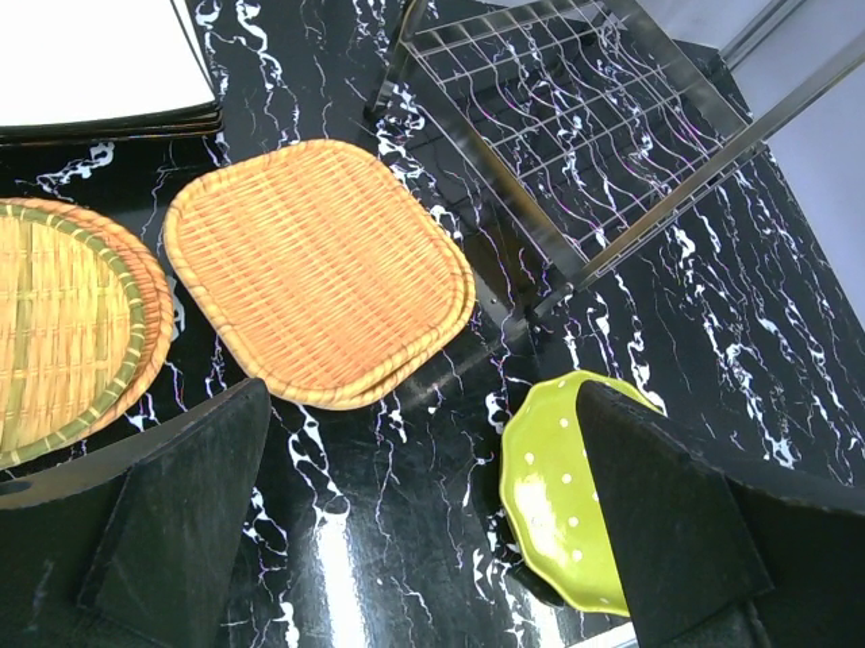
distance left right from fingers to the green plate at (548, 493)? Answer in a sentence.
The side-to-side move that centers the gripper on the green plate at (548, 493) is 9.4 centimetres right.

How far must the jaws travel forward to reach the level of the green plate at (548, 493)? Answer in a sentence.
For the fingertips to be even with the green plate at (548, 493), the arm must advance 9.4 centimetres.

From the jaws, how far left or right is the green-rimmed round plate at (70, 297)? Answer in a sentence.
To be in line with the green-rimmed round plate at (70, 297), the fingertips should slide 24.0 centimetres left.

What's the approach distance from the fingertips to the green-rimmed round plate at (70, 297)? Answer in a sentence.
The gripper's remaining advance to be level with the green-rimmed round plate at (70, 297) is 15.6 centimetres.

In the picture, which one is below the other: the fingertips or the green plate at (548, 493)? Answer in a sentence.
In the picture, the green plate at (548, 493) is below the fingertips.

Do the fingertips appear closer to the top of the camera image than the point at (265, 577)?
Yes.

